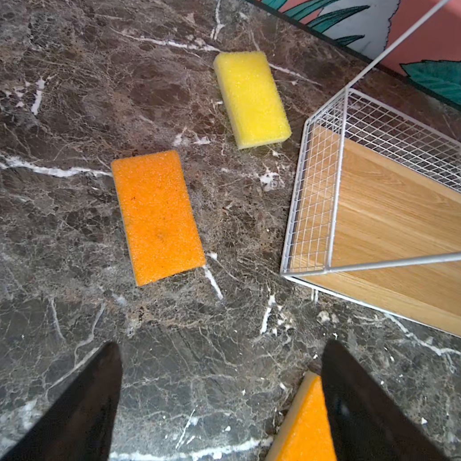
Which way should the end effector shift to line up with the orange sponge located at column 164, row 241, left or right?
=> left
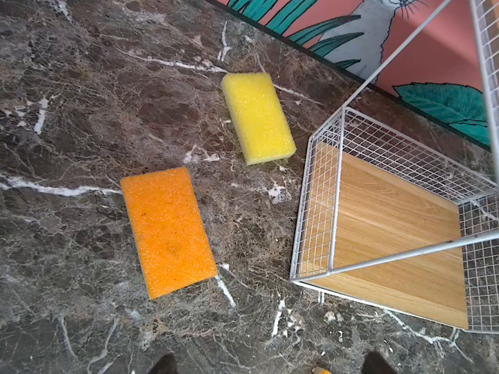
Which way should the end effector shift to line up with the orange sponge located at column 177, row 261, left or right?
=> left
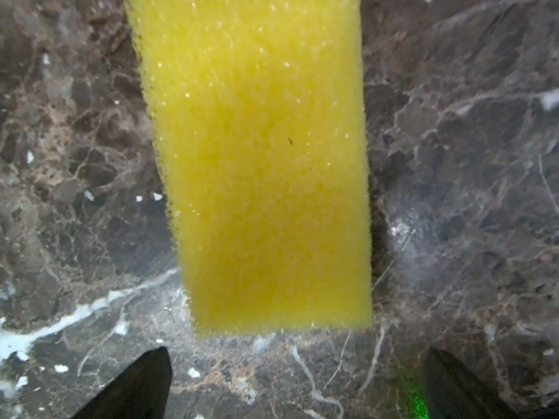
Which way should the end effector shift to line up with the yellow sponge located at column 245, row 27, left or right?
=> left
